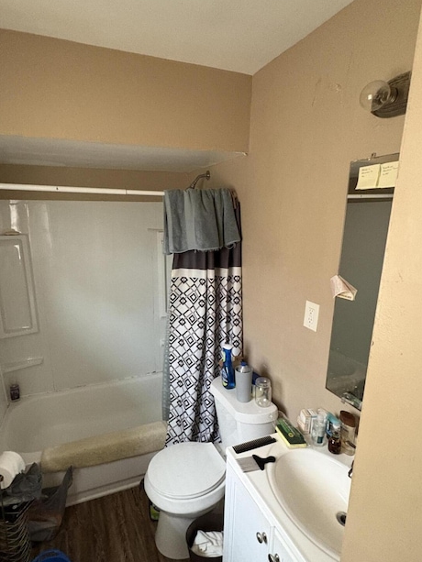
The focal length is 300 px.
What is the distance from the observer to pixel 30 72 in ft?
4.01

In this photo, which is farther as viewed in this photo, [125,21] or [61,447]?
[61,447]

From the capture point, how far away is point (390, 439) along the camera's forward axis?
1.64 ft

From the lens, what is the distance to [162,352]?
2758 millimetres

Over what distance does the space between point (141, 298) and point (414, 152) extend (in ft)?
7.70

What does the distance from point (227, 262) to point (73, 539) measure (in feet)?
6.02

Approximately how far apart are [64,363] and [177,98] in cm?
210

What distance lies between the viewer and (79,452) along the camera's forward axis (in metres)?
1.78

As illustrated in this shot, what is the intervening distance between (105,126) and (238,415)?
151cm

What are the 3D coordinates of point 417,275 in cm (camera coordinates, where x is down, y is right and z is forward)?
(-1, 29, 45)

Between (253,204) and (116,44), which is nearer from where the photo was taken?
(116,44)

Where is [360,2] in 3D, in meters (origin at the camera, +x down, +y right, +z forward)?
(-0.93, 0.49, 1.08)

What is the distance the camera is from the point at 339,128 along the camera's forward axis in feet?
3.88

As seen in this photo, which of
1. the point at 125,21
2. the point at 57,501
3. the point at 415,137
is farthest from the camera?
the point at 57,501

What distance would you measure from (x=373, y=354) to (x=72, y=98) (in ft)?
4.95

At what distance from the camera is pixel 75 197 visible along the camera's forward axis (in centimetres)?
224

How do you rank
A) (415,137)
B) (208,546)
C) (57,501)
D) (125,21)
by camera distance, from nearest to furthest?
(415,137)
(125,21)
(208,546)
(57,501)

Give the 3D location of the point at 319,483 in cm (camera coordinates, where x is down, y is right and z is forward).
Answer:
(76, 40, 116)

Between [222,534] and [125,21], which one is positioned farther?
[222,534]

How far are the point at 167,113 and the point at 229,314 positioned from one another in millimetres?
1162

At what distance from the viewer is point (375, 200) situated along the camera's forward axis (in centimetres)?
108

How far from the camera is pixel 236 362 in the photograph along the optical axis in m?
1.87

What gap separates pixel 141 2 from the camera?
1064 mm
